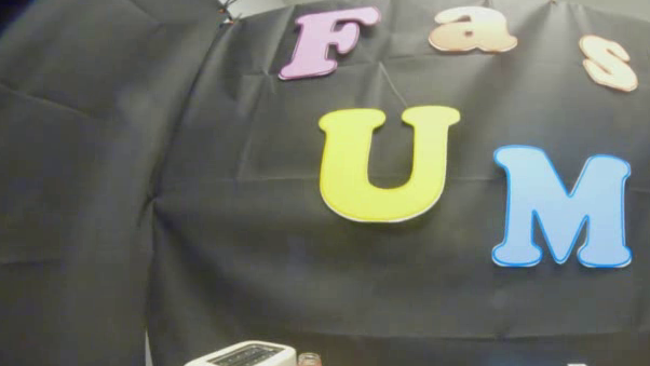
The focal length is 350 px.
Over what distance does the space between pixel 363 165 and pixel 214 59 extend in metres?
0.75

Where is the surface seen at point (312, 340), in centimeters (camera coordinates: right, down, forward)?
(-4.7, 41.8, 74.9)

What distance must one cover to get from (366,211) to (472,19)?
2.472ft

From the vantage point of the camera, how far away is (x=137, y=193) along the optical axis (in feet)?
2.87

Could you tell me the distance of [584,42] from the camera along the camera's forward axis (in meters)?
0.79

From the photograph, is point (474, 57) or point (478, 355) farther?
point (474, 57)

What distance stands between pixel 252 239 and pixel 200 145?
383 millimetres

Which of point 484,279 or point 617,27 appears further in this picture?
point 617,27

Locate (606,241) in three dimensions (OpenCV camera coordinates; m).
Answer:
(0.647, 0.121, 0.599)

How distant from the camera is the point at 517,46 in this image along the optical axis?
2.738ft

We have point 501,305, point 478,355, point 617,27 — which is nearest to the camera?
point 478,355

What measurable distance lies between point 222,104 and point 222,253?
512 millimetres

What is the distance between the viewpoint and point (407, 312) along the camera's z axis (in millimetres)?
702

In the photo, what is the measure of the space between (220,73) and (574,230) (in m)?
1.18

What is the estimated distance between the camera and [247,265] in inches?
33.47

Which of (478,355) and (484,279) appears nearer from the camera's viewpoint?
(478,355)

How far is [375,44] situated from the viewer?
958 millimetres

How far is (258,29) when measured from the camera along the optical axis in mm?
1157

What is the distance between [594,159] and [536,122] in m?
0.18

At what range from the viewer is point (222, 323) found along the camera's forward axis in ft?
2.73

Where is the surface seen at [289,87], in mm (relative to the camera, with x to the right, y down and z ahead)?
(-116, -318, 987)

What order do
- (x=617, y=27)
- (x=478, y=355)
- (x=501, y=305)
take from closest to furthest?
1. (x=478, y=355)
2. (x=501, y=305)
3. (x=617, y=27)

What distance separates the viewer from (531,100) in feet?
2.55
